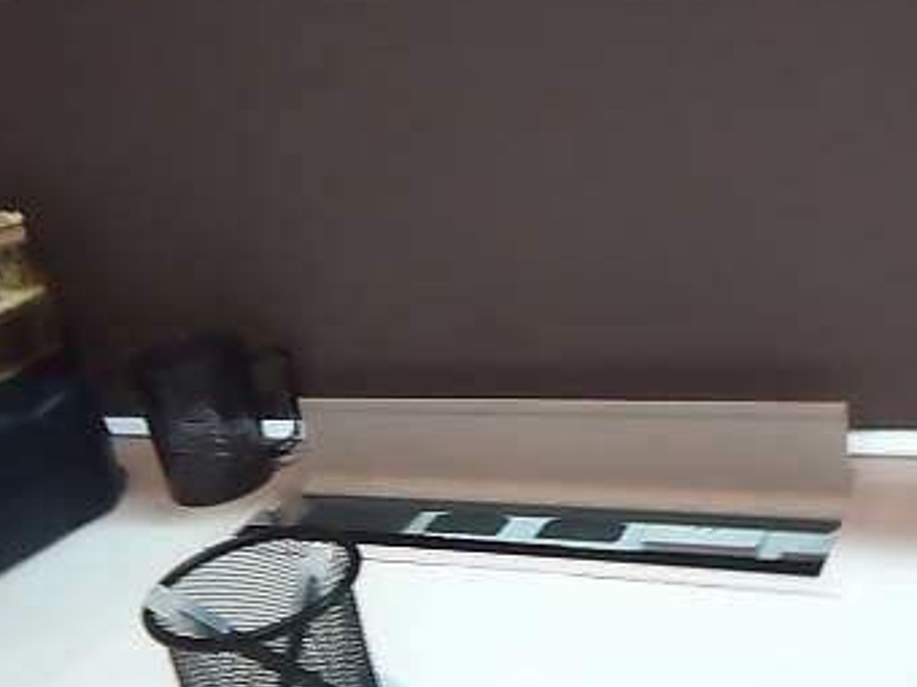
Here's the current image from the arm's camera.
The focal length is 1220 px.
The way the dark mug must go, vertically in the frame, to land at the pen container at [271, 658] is down.
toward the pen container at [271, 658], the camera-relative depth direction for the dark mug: closer
